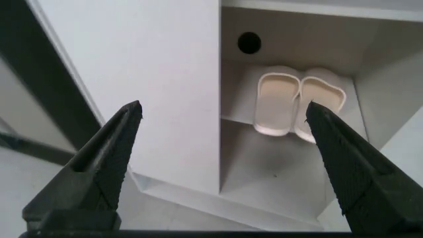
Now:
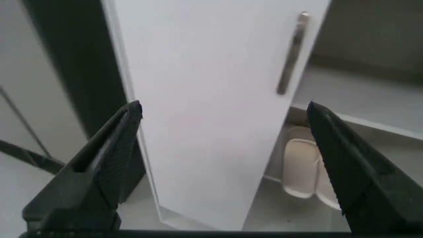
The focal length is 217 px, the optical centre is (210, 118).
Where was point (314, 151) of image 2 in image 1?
[293, 86]
